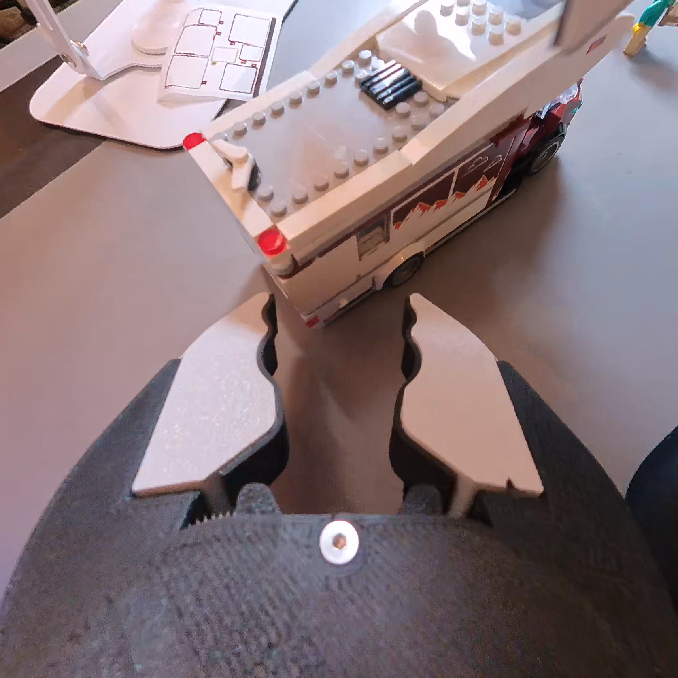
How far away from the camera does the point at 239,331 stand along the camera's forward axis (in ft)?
0.338

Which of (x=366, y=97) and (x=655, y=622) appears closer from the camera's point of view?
(x=655, y=622)

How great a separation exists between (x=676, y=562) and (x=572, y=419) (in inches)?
2.04

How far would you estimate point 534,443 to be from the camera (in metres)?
0.071

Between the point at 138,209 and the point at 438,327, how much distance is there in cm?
21.3

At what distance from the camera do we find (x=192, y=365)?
0.090m

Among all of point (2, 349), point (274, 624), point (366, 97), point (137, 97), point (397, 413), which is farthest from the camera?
point (137, 97)

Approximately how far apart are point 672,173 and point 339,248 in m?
0.204

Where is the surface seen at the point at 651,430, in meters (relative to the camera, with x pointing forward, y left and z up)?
(0.140, -0.132, -0.038)

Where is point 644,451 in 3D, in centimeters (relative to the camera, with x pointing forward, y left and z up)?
(13.8, -12.7, -4.6)

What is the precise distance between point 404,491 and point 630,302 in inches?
5.55

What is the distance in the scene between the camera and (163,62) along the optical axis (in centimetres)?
23.9

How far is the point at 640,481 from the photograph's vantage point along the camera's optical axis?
132 millimetres

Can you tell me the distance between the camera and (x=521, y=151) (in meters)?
0.153

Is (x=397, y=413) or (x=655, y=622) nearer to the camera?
(x=655, y=622)

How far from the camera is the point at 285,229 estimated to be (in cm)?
9.7

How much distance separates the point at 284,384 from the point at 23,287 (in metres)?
0.181

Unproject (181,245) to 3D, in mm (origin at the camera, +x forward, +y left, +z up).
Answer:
(199, 98, 59)

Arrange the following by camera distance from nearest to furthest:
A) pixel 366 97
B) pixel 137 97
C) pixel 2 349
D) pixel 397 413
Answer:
1. pixel 397 413
2. pixel 366 97
3. pixel 2 349
4. pixel 137 97

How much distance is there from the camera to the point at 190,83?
233 millimetres

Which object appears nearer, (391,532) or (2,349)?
(391,532)

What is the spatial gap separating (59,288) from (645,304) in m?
0.322

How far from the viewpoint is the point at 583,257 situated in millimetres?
166
